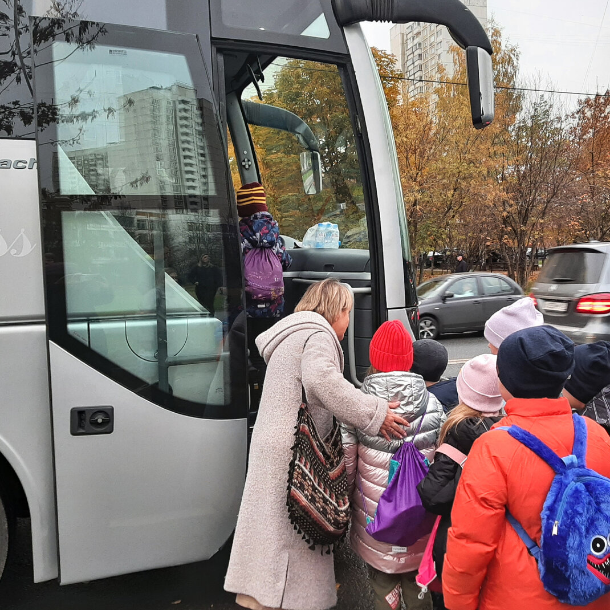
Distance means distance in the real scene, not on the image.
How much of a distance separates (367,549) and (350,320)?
4.85 ft

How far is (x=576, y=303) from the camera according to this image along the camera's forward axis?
787 cm

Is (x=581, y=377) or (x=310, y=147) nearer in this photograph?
(x=581, y=377)

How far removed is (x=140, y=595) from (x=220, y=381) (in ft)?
4.43

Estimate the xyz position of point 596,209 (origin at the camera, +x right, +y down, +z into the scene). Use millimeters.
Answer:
(11412, -3737, 24533)

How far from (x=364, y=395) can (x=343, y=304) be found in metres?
0.45

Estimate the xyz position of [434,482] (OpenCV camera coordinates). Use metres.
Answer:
(0.47, 0.65, 2.33)

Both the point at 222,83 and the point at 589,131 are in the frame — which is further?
the point at 589,131

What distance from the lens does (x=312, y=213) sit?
4.29 m

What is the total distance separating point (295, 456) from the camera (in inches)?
98.8

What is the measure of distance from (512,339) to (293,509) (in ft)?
3.60

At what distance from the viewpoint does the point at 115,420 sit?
280cm

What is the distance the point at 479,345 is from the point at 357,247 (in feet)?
31.7

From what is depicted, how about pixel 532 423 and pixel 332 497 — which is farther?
pixel 332 497

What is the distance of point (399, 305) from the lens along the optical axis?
3.47 m

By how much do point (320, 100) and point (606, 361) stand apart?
2286mm

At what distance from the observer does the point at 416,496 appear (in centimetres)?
250

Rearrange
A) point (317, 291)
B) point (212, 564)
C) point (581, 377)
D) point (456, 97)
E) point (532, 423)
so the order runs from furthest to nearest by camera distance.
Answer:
point (456, 97), point (212, 564), point (317, 291), point (581, 377), point (532, 423)

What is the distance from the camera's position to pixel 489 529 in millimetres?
1902

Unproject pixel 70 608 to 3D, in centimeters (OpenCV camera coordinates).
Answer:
(-121, 157, 334)

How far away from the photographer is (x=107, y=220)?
9.20 ft

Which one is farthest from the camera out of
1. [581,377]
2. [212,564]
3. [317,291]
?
[212,564]

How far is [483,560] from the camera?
1932 millimetres
